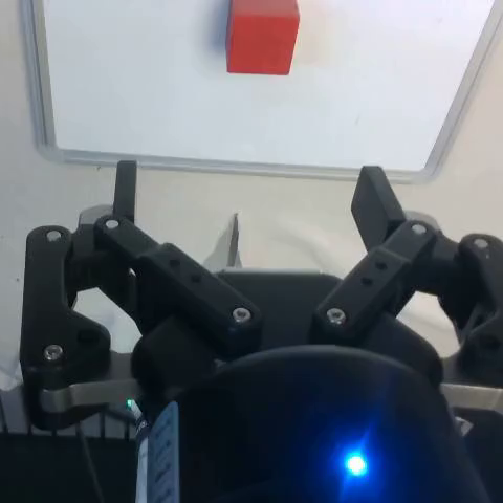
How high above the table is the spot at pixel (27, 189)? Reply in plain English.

It's 0.000 m up.

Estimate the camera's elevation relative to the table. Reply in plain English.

The camera is at 0.517 m.

